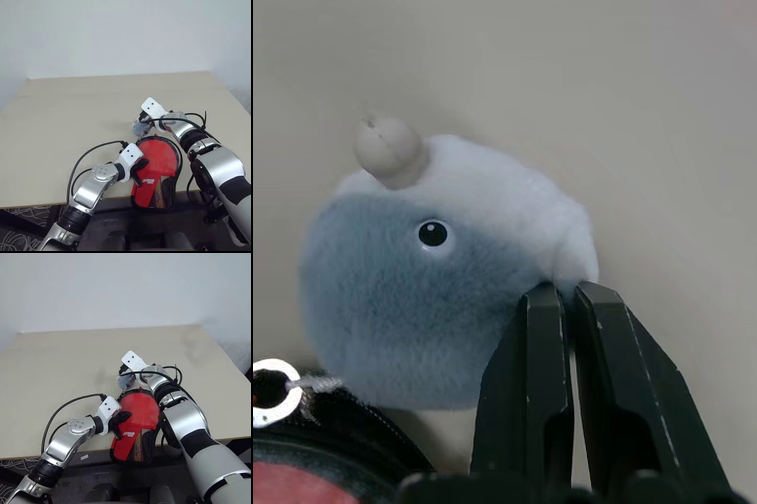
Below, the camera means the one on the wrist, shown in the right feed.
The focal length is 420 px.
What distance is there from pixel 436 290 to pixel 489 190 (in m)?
0.027

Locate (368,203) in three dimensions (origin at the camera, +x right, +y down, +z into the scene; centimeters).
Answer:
(-3.3, -1.2, 10.2)

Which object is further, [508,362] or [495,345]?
[495,345]

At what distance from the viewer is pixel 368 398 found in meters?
0.109

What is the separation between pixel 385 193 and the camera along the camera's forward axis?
0.103 metres

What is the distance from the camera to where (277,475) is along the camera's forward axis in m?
0.121

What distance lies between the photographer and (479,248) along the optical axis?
0.095m

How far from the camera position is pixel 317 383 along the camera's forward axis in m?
0.116

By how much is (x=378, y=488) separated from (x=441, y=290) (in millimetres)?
68

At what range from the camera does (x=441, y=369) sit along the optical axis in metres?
0.099

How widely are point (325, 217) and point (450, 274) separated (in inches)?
1.44

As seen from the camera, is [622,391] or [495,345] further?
[495,345]

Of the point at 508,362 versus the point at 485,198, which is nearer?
the point at 508,362

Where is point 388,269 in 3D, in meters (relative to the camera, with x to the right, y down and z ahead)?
(-0.028, 0.004, 0.099)

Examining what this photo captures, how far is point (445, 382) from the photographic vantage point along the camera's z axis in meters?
0.099

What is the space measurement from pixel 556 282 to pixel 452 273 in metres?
0.024

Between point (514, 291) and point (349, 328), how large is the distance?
42 mm

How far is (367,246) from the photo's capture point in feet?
0.326

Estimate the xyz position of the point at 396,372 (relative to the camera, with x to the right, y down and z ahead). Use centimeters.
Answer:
(-2.6, 2.9, 10.2)

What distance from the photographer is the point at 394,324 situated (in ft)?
0.326

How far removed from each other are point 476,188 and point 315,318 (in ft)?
0.169
